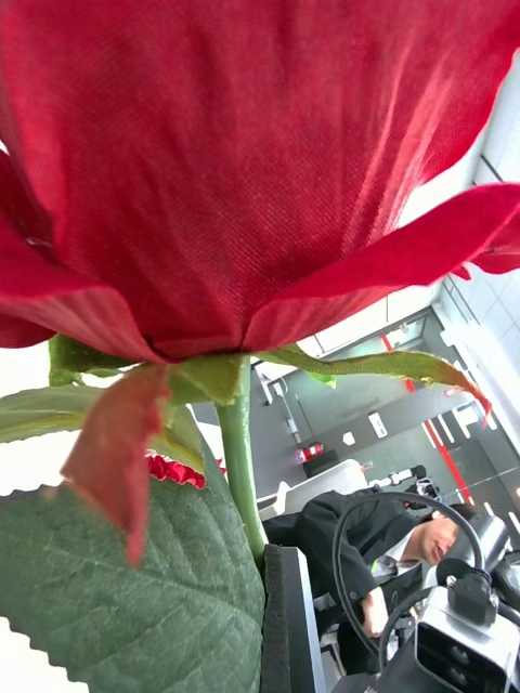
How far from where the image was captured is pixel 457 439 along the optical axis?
419.9cm

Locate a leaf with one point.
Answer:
(119, 585)
